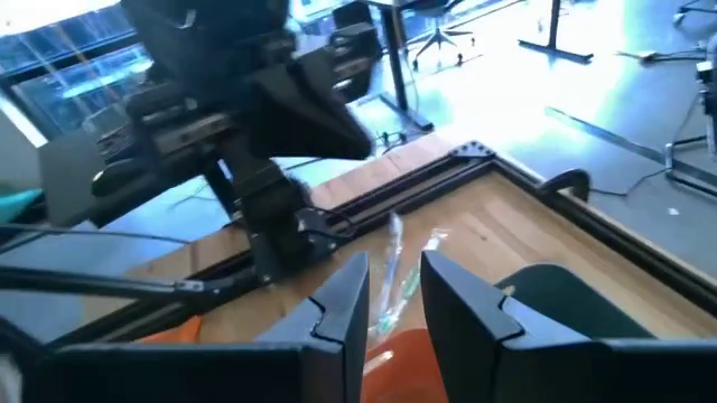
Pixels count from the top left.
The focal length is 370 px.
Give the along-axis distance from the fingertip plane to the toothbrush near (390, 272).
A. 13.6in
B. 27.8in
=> A.
